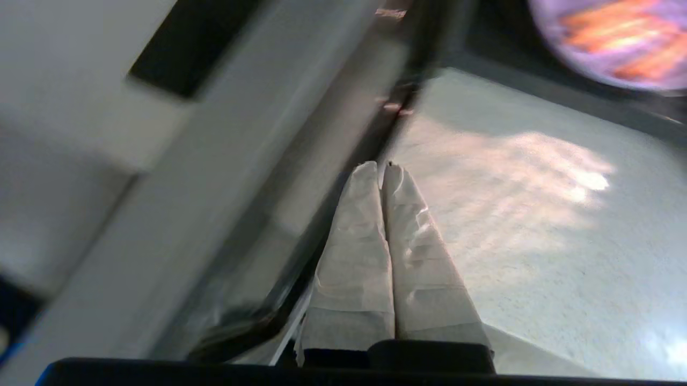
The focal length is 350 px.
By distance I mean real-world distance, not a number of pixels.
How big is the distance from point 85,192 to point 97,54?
0.198 metres

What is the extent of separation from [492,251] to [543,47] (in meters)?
0.229

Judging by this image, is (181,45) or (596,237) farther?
(181,45)

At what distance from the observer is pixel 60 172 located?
41.7 cm

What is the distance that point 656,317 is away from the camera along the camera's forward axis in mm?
340

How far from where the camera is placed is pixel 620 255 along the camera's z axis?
0.359 meters

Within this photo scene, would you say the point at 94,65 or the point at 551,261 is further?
the point at 94,65

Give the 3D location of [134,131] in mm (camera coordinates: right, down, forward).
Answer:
(-261, -77, 426)

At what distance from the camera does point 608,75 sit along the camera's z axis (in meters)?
0.352

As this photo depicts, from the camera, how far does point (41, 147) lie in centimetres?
42.7

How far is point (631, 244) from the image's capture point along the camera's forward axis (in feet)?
1.185

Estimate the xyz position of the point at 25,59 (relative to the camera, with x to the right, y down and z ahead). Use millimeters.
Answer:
(-437, -184, 469)

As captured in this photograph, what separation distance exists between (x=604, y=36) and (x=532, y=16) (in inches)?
2.93

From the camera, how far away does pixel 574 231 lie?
36.8 cm

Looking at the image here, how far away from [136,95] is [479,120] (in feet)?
1.412

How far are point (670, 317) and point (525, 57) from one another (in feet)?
0.993

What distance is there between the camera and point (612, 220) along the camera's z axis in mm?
369

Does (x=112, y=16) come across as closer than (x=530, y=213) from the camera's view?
No

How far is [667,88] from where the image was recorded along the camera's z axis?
0.349 metres

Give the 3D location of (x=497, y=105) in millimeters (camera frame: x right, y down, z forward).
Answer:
(181, -106, 412)

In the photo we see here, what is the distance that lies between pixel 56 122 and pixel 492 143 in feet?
1.773
